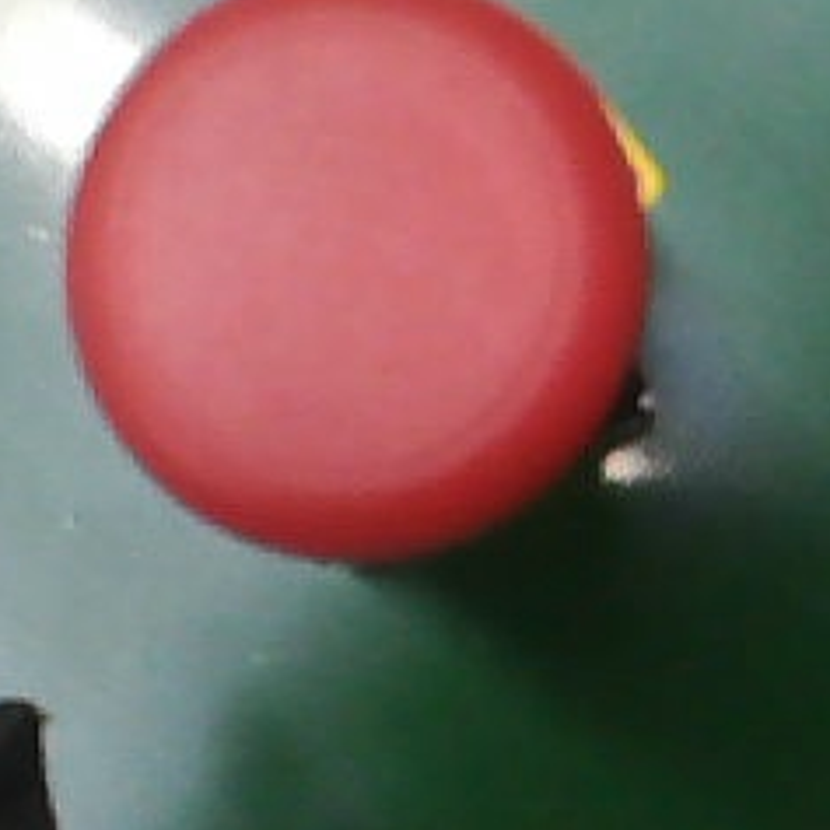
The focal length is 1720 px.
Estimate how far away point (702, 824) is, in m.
0.17
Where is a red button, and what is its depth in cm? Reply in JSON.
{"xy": [362, 264], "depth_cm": 10.1}
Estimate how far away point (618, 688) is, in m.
0.18
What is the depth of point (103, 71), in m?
0.19
